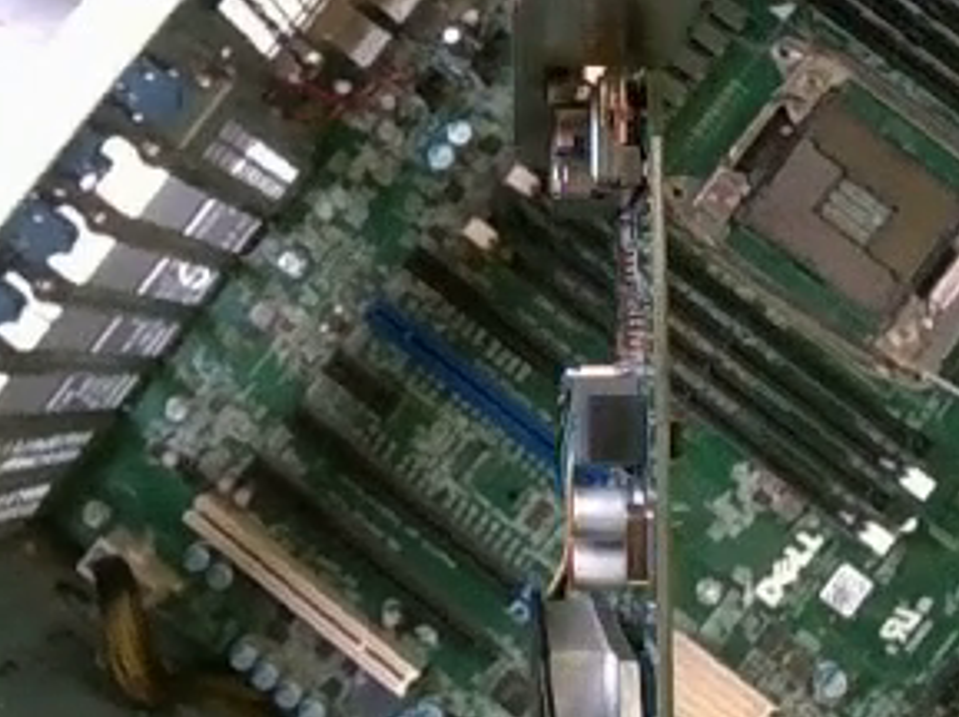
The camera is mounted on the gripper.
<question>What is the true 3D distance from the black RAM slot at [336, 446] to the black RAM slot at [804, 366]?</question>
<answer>Somewhere around 14.6 centimeters.</answer>
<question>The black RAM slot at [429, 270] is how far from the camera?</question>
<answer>About 40.6 centimeters.</answer>
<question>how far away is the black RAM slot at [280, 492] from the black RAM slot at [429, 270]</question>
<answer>I'd say 8.4 centimeters.</answer>
